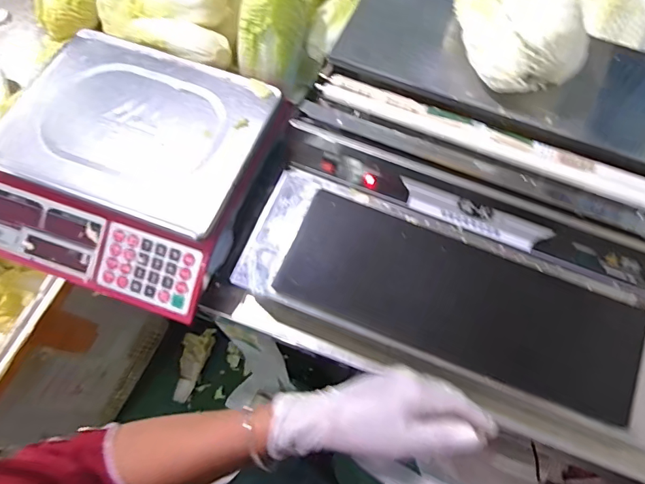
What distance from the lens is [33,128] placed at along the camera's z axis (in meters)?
0.600

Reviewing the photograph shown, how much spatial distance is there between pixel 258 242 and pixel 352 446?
10.03 inches

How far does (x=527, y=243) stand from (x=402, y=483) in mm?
954

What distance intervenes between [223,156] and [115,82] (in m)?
0.171

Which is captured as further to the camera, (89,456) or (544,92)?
(544,92)

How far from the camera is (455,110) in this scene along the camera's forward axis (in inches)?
18.91

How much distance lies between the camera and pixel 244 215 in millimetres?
606

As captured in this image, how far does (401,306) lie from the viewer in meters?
0.507

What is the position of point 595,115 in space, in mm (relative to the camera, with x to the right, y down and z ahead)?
(309, -143, 457)

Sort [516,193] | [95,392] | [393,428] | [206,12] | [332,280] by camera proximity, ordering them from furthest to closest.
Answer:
[95,392], [206,12], [332,280], [516,193], [393,428]

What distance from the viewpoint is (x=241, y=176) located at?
21.82 inches

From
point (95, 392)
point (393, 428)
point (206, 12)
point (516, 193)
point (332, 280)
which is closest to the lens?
point (393, 428)

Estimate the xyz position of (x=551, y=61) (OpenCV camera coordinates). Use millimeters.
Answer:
(232, -184, 412)

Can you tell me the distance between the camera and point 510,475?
43.98 inches

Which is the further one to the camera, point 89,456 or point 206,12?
point 206,12

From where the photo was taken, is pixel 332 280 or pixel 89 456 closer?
pixel 89 456

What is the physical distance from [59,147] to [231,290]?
10.09 inches

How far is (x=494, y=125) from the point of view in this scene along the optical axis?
465 millimetres

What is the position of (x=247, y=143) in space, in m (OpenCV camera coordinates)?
(-0.086, -0.121, 0.559)

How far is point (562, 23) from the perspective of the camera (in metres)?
0.385

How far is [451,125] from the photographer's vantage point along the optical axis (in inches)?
18.76

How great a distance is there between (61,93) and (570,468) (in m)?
1.317

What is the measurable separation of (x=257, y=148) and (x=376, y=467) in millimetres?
976
